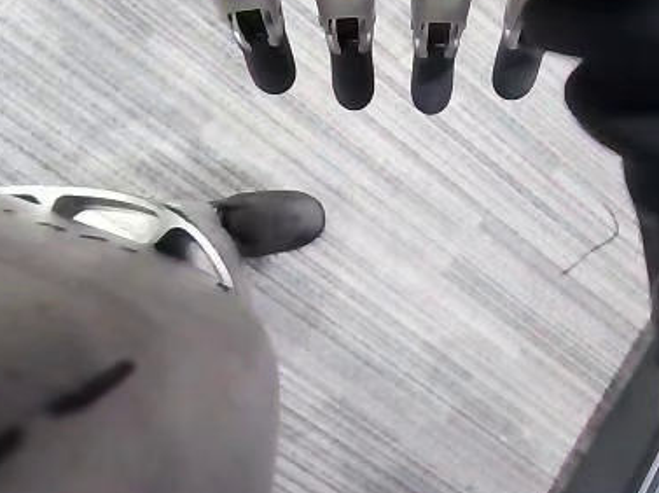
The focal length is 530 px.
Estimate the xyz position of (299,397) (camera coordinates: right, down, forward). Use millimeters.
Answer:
(-28, 160, 585)

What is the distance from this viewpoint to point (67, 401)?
0.12 meters

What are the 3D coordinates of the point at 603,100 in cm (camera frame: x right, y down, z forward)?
(3.5, -1.9, 6.3)

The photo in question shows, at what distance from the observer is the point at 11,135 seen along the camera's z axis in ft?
1.85

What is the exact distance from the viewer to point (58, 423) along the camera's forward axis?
0.11 m

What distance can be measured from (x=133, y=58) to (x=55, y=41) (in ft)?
0.24

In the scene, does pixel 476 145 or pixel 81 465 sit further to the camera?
pixel 476 145

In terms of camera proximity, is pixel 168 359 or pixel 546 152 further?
pixel 546 152

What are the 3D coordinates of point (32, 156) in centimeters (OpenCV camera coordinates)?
(-28.3, -8.9, 56.6)

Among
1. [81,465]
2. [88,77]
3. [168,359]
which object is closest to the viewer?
[81,465]

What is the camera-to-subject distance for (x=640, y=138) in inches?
2.39

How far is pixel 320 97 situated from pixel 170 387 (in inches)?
18.85

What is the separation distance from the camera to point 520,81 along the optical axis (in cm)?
16.1

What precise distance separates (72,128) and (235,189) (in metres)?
0.16

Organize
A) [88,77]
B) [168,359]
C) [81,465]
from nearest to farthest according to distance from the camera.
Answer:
[81,465] → [168,359] → [88,77]

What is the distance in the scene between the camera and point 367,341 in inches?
23.27

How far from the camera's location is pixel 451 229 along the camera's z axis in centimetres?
59.8

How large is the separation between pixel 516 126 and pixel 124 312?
0.55 meters

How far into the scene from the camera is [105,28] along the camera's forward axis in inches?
22.39

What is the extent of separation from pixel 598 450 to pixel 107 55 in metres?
0.70

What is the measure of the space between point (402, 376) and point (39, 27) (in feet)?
1.68

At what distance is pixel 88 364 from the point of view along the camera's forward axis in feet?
0.43
